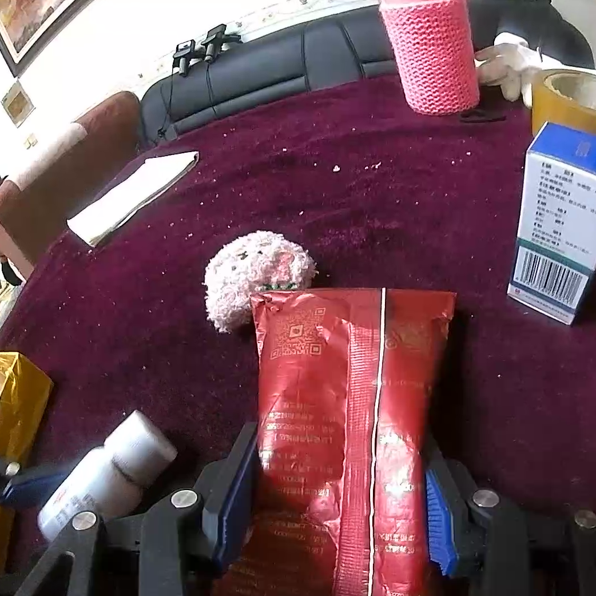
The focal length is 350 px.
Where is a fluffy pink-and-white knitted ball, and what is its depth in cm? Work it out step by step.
Location: (255, 278)
Opposite edges: (205, 303), (300, 245)
Size in the image = √((300 - 205)² + (303 - 245)²) = 111 px
Actual size ≈ 5.8 cm
Depth = focal length · actual size / size in the image = 350 · 5.8 / 111 = 18.3 cm
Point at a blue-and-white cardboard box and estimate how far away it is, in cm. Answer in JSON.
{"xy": [565, 224], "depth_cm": 10.1}
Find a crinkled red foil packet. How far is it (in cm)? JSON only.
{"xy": [350, 435], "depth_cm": 9.5}
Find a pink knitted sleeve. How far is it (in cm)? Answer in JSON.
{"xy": [430, 52], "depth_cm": 22.5}
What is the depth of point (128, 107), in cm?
118.1
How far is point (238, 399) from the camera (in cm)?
16.1
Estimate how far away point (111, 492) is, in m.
0.118
